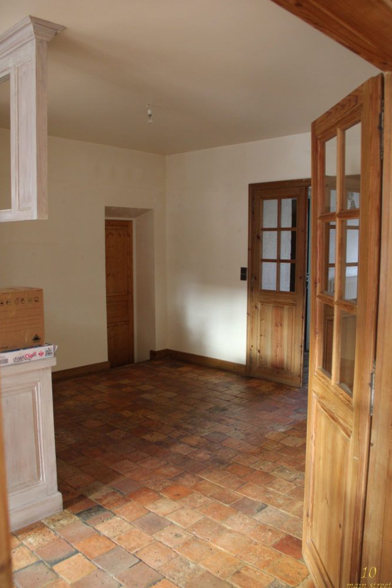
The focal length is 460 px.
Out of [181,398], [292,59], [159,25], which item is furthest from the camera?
[181,398]

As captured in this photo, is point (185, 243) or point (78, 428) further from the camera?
point (185, 243)

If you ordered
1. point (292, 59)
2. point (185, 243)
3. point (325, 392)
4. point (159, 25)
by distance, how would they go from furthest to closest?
point (185, 243)
point (292, 59)
point (159, 25)
point (325, 392)

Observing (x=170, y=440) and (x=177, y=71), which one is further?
(x=170, y=440)

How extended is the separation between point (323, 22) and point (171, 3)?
1.38 meters

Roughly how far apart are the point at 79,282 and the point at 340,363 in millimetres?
4475

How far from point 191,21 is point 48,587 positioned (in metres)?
3.14

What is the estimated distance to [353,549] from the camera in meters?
1.83

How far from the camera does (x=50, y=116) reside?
4.59 meters

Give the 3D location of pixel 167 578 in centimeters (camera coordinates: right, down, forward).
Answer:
(-15, 150, 242)

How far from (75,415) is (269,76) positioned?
11.9 feet

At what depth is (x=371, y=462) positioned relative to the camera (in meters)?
1.75

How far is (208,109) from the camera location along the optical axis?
173 inches

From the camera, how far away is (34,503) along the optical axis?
9.63 ft

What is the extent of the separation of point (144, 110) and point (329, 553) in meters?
3.87

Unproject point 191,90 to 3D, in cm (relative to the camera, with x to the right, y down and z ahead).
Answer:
(-3, -169, 383)

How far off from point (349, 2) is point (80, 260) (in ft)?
16.7

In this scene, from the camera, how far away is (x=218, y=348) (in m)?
6.48

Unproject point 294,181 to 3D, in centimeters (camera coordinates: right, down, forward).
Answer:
(118, -134, 551)

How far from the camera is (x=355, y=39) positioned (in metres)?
1.43

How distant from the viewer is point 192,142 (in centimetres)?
592

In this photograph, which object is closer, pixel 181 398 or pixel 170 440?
pixel 170 440

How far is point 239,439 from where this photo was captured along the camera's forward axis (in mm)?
4180
